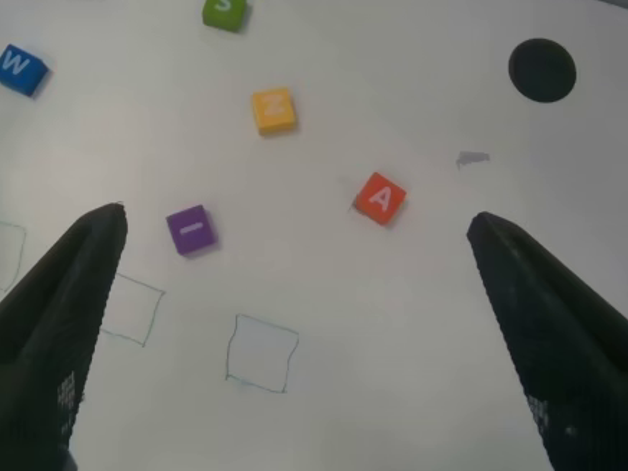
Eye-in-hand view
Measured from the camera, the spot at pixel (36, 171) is 348 mm away.
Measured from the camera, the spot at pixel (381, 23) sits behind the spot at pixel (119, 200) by 58 mm.
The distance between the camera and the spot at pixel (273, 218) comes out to 370 mm.
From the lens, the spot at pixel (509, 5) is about 433 mm away.
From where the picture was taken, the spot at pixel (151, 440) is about 329 mm away.
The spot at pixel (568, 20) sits 439 mm from the camera.
